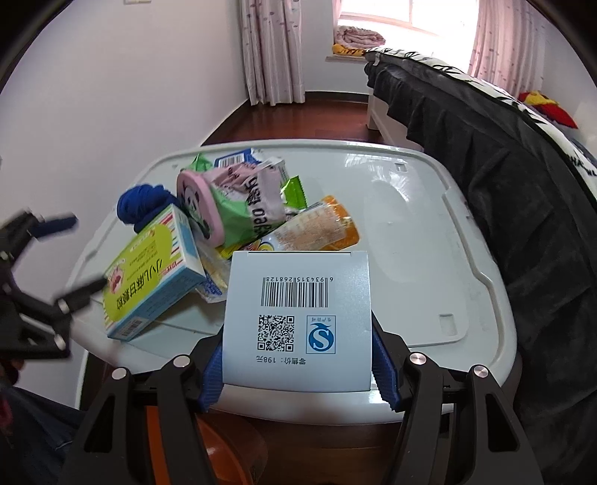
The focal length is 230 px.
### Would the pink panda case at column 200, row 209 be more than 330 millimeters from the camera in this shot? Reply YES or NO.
NO

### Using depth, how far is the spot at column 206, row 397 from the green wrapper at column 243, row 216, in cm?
15.2 centimeters

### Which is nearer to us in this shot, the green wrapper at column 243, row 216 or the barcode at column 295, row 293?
the barcode

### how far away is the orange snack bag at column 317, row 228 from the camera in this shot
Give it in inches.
8.0 inches

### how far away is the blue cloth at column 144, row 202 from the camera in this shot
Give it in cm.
20.0 centimeters

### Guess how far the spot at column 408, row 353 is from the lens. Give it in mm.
80 millimeters

